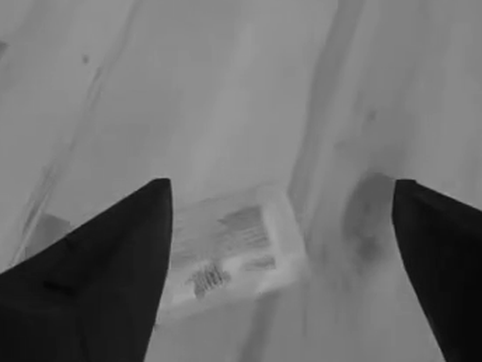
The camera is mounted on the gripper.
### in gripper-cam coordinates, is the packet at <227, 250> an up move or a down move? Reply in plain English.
Should be down.

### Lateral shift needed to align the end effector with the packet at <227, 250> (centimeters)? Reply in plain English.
About 1.7 cm left.

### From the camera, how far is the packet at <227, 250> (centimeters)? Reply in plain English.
Around 15.4 cm.

